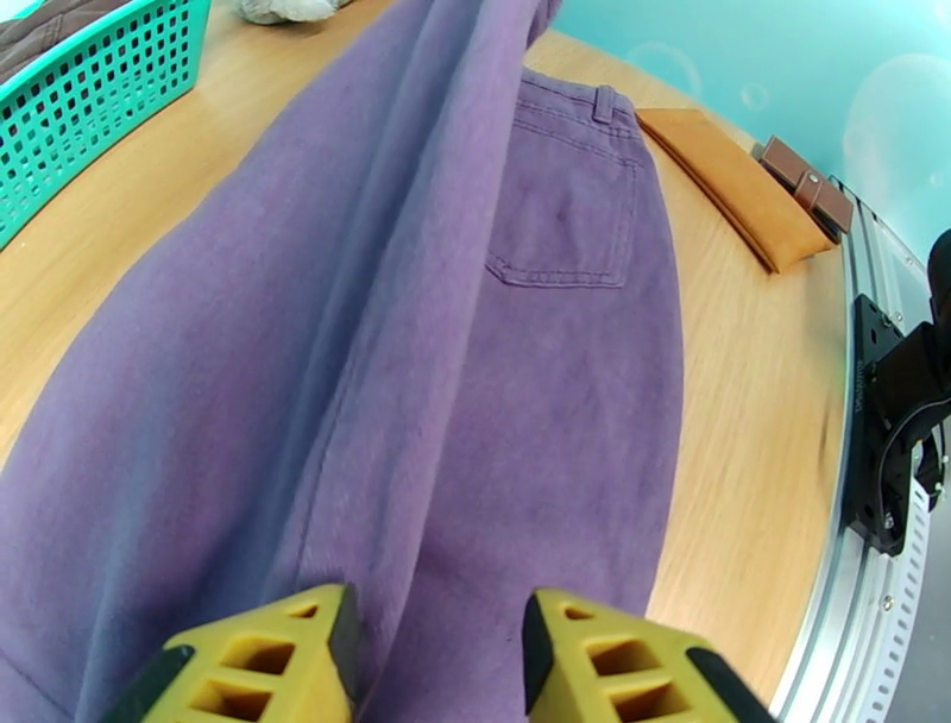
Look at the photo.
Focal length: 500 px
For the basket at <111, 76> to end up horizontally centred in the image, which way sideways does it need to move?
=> Right
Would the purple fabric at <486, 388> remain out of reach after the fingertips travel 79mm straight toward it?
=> Yes
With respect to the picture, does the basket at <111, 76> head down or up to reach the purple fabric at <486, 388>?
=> Down
